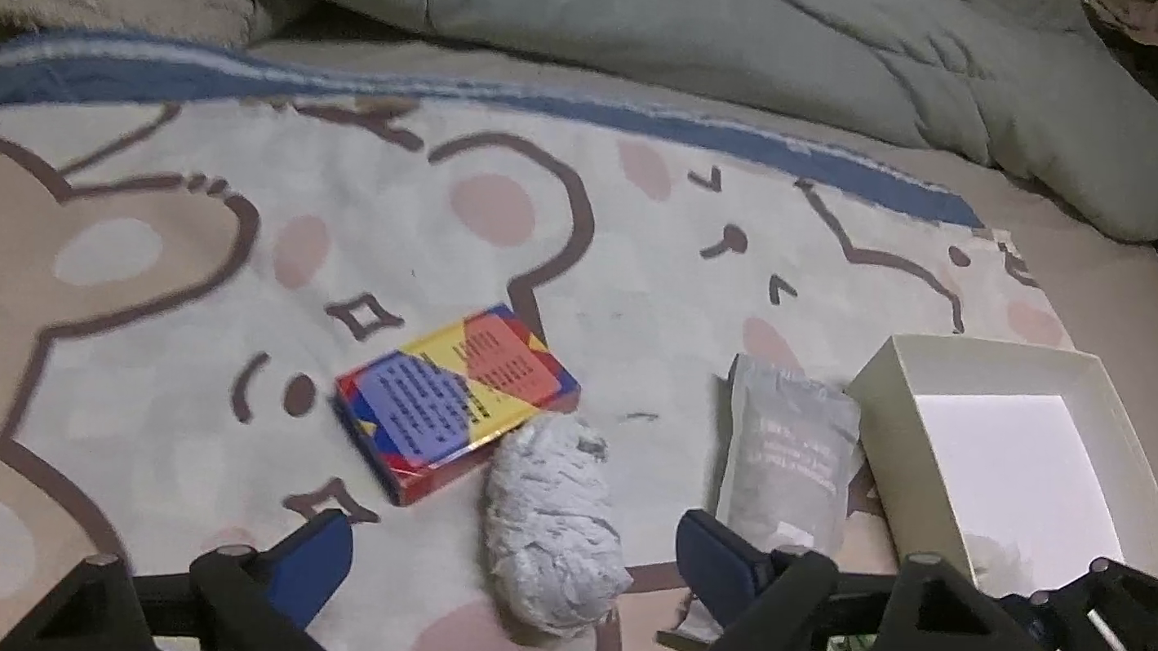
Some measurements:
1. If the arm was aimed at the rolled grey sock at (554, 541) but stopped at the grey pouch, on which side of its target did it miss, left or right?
right
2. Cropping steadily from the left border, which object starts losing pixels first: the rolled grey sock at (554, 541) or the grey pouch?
the rolled grey sock
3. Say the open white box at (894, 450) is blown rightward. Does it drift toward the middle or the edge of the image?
the edge
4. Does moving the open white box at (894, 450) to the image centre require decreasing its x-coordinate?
yes
